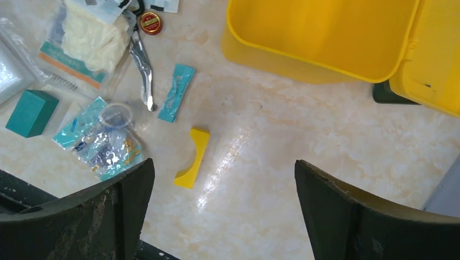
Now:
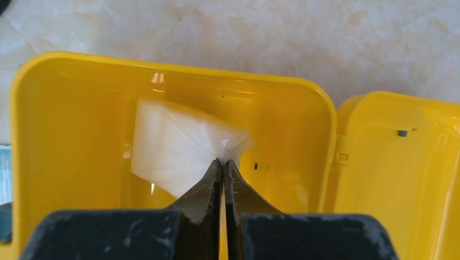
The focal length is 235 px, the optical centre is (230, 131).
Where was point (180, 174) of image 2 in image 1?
out of view
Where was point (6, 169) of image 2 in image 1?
out of view
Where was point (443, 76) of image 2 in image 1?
out of view
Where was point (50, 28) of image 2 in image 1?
out of view
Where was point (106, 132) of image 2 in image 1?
out of view
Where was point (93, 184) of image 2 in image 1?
out of view
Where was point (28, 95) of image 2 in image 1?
out of view
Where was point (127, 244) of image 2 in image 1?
on the gripper
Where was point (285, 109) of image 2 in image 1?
out of view
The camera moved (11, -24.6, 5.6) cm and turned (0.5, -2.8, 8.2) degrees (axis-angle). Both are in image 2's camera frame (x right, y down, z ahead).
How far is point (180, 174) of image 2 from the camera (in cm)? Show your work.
Same point in image 1: out of view, so can't triangulate
Depth ≈ 16.8 cm
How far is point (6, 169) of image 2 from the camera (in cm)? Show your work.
Same point in image 1: out of view, so can't triangulate
Depth ≈ 22.5 cm
